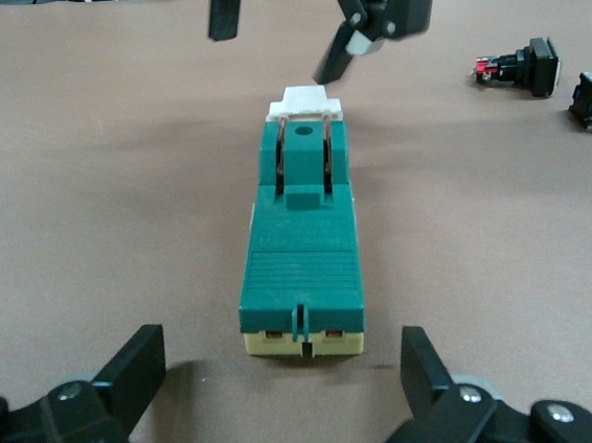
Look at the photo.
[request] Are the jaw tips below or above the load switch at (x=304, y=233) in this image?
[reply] Below.
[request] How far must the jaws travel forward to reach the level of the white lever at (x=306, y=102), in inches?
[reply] 2.3 inches.
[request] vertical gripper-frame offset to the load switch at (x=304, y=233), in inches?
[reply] Up: 1.9 inches.
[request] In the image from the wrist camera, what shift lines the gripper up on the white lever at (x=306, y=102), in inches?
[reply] Right: 0.4 inches and up: 4.2 inches.
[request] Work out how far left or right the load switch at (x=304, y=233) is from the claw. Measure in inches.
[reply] Right: 0.4 inches.
